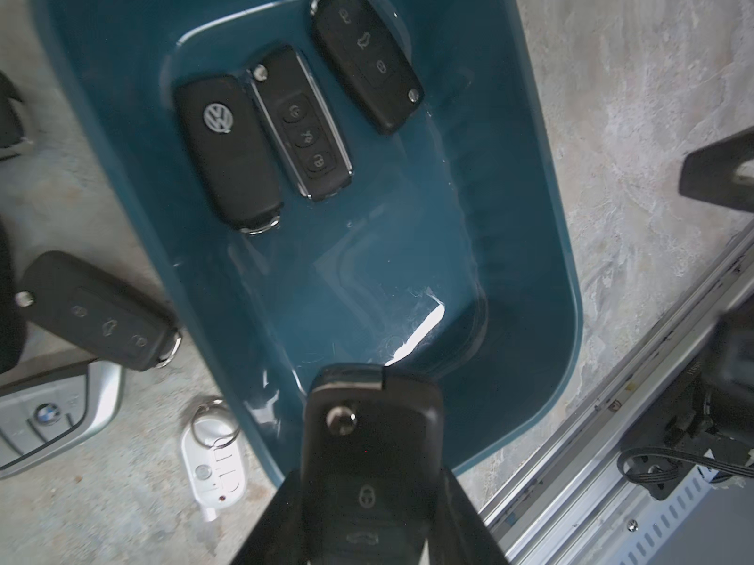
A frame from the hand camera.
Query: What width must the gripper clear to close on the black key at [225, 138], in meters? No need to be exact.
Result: Approximately 0.03 meters
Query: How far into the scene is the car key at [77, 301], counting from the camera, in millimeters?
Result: Approximately 144 millimeters
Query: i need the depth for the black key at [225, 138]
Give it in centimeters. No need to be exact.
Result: Approximately 14 centimeters
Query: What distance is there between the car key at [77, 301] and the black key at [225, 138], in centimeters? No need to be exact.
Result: Approximately 10 centimeters
